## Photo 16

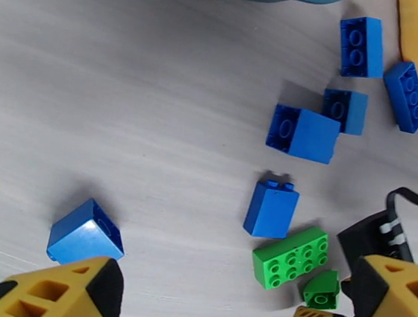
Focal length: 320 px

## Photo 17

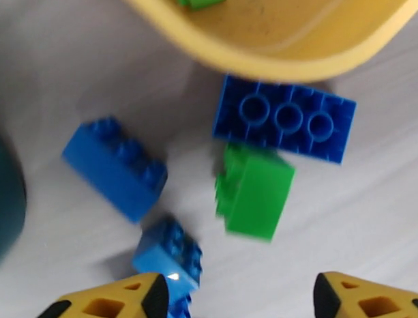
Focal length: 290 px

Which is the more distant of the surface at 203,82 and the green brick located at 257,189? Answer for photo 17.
surface at 203,82
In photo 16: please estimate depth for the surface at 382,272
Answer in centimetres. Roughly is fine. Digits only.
7
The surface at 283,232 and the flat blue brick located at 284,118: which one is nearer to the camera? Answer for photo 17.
flat blue brick located at 284,118
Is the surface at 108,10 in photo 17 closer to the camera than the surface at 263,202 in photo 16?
Yes
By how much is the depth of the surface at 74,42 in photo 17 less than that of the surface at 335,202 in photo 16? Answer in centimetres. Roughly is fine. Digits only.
14
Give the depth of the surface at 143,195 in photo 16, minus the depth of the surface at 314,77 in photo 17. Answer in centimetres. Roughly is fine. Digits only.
13
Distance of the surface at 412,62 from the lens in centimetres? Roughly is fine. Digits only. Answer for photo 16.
24
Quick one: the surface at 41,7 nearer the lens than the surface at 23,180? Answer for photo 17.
Yes
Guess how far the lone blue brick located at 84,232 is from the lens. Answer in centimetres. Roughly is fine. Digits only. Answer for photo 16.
17
